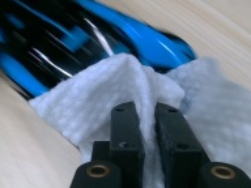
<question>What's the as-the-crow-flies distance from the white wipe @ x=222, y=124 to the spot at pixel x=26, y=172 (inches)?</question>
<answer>The distance is about 3.6 inches.</answer>
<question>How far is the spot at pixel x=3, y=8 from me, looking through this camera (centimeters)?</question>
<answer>Roughly 15.5 centimeters.</answer>
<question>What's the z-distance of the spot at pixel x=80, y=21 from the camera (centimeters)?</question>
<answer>It's 14.7 centimeters away.</answer>
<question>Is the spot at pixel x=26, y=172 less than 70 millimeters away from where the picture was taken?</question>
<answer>no</answer>
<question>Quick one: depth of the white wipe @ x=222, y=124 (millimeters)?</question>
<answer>105 millimeters from the camera.</answer>
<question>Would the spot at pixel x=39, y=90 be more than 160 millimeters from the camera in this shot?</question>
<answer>no</answer>
